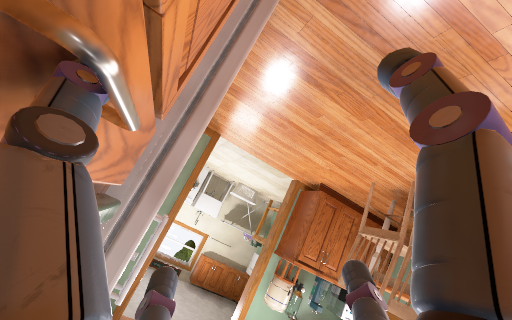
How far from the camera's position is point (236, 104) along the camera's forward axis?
1937mm

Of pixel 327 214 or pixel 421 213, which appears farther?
pixel 327 214

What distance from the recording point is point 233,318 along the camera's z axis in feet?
8.929

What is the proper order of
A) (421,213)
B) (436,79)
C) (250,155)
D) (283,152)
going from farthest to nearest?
(250,155)
(283,152)
(436,79)
(421,213)

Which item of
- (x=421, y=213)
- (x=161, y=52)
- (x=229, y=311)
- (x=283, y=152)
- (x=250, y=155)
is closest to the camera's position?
(x=421, y=213)

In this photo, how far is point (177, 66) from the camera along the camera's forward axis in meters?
0.356

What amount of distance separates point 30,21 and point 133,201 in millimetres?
545

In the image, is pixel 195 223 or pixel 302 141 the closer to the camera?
pixel 302 141

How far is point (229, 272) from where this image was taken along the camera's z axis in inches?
213.65

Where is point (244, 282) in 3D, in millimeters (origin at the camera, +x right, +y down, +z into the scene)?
(-256, 2727, 5514)

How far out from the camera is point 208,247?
5631 millimetres

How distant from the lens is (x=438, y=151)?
68 mm

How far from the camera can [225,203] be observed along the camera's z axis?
5879 mm

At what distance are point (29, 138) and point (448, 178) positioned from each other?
108mm

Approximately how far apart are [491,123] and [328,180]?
103.71 inches

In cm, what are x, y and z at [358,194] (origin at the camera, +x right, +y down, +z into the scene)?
(106.6, 35.9, 257.5)

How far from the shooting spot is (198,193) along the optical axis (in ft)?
18.006

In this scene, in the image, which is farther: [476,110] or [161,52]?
[161,52]

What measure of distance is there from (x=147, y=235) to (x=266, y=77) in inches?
76.79

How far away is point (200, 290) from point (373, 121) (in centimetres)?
532.2

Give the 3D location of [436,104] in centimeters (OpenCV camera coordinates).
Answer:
(5.9, -1.8, 8.1)

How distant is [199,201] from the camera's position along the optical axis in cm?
509.4

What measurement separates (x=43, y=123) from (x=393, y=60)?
0.143 metres
